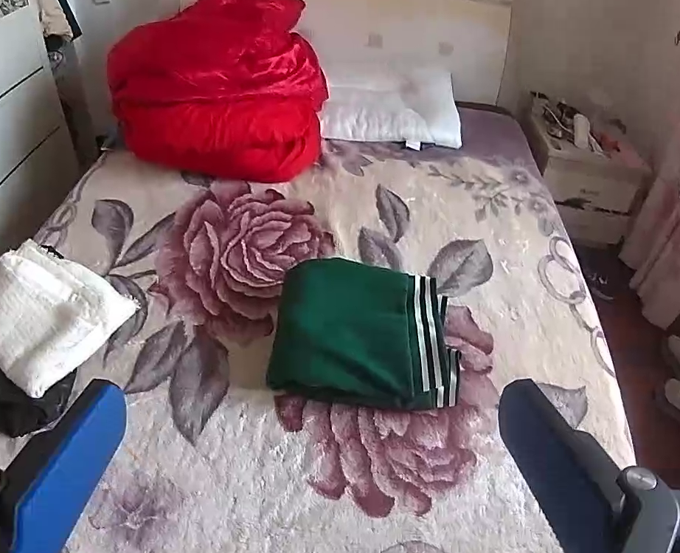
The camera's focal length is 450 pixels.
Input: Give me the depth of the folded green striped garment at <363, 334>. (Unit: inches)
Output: About 31.5 inches
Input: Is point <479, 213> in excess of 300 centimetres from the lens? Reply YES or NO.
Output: NO
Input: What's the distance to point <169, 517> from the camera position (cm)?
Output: About 59.6 centimetres
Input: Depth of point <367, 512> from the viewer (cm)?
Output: About 62.7 centimetres
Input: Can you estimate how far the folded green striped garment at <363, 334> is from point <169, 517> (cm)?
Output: About 45.4 centimetres
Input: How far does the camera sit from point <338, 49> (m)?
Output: About 1.485 metres
